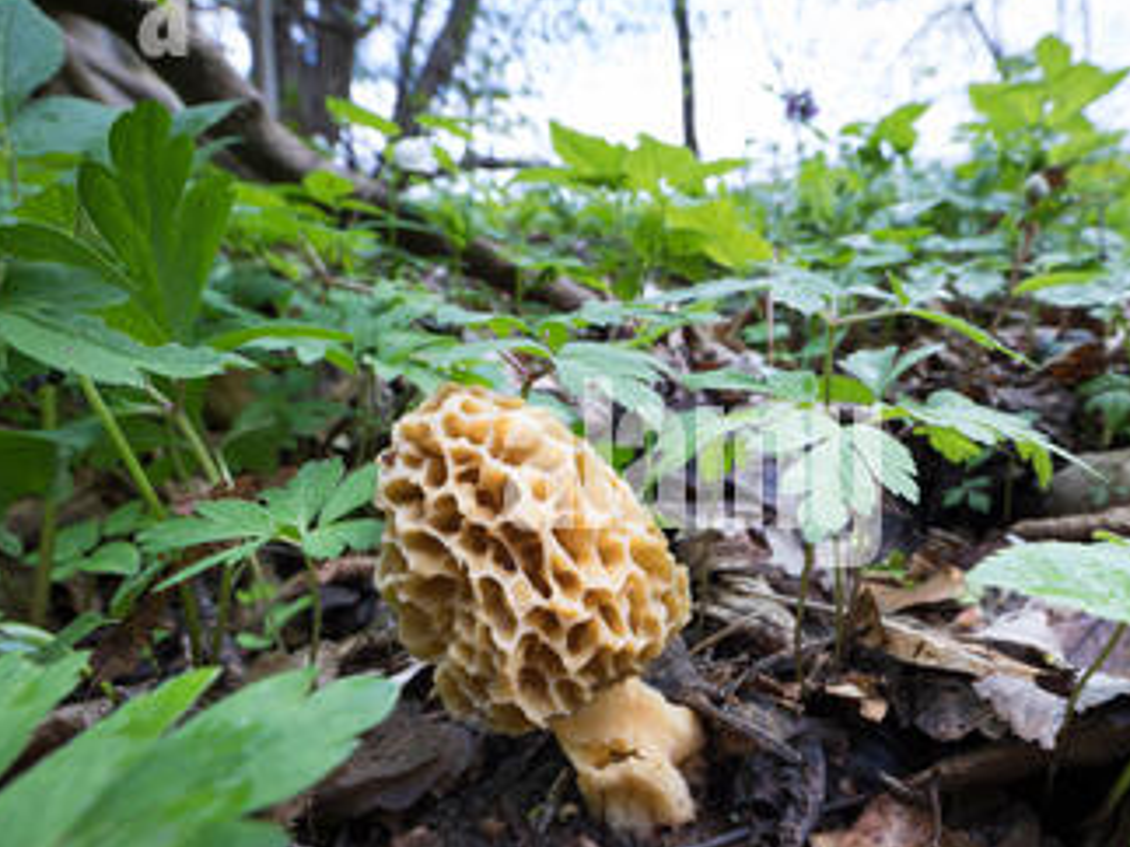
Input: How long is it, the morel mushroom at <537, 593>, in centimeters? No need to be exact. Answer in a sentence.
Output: Judging from the image, the morel mushroom at <537, 593> is about 10 centimeters long.
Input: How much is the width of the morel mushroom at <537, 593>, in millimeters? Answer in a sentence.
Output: The width across the morel mushroom at <537, 593> works out to 56 millimeters.
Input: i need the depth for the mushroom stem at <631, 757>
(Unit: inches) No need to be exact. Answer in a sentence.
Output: From the lens, the mushroom stem at <631, 757> is about 7 inches away.
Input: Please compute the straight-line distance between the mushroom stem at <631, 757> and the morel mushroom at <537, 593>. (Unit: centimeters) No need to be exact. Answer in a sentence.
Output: Measured in 3D, the distance from the mushroom stem at <631, 757> to the morel mushroom at <537, 593> is 4 centimeters.
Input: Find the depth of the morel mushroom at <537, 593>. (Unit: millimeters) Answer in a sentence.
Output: In this image, the depth of the morel mushroom at <537, 593> is roughly 177 millimeters.
